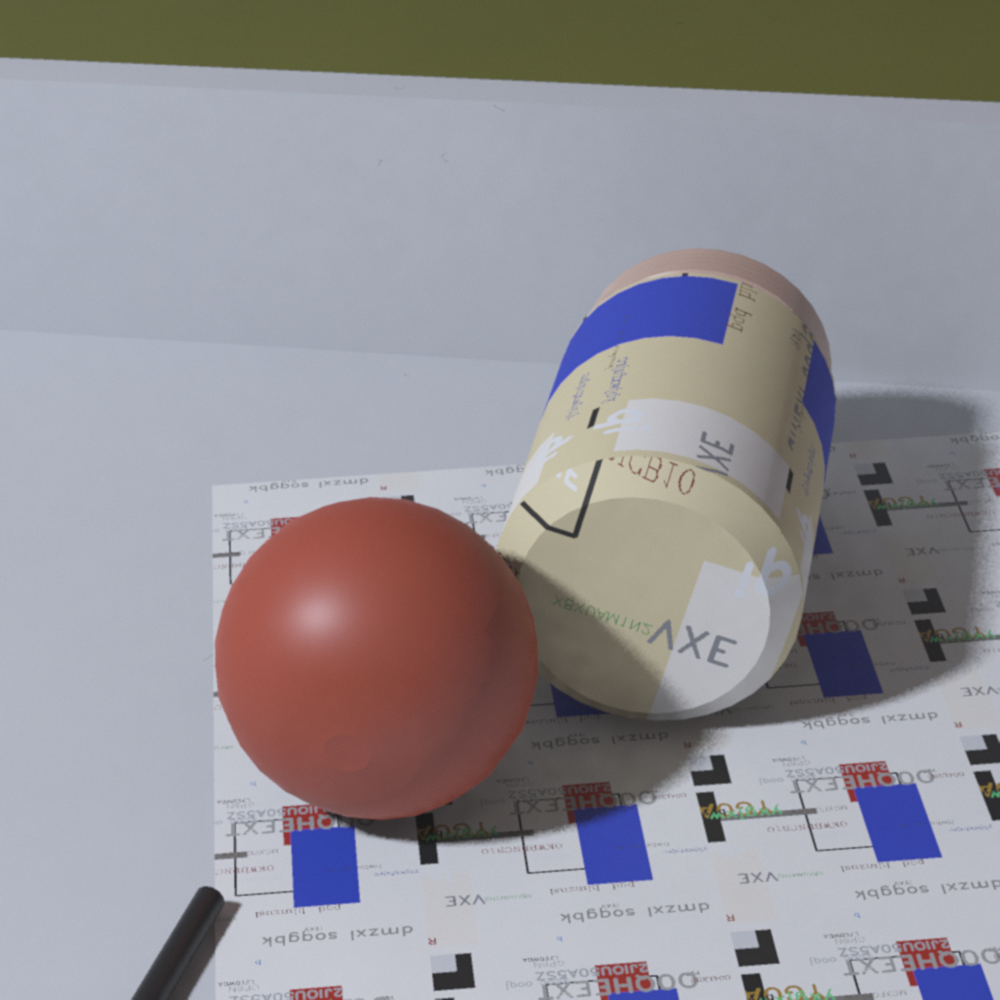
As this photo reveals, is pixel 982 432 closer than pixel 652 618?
No

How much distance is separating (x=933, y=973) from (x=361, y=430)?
240mm

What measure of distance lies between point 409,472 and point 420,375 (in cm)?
5.0

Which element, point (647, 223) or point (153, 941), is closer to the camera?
point (153, 941)

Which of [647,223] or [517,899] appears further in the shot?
[647,223]

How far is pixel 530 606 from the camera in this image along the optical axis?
59.1cm

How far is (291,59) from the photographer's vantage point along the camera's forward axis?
3.082 ft

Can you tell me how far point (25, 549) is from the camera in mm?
674

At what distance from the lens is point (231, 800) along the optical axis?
0.588 meters

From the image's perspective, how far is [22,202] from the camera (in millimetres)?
750

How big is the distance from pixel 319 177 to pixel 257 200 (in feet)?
0.060

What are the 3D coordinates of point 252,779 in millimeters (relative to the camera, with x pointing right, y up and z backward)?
(-51, -57, -594)

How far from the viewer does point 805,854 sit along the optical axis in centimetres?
56.7

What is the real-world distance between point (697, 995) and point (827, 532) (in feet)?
0.547

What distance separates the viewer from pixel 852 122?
27.46 inches

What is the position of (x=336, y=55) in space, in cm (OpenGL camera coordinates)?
(-5.3, 14.4, -94.1)

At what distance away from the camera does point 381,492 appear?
2.270ft

